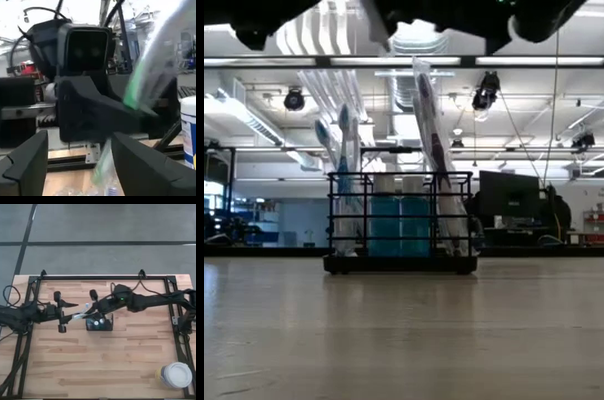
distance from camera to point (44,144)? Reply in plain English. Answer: Point (44,144) sits 0.09 meters from the camera.
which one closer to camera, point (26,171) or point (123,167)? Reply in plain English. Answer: Between point (123,167) and point (26,171), the nearer to the camera turns out to be point (26,171).
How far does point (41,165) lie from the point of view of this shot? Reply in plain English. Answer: Point (41,165) is at a depth of 0.08 meters.
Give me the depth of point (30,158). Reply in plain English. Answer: In this image, the depth of point (30,158) is roughly 0.07 meters.
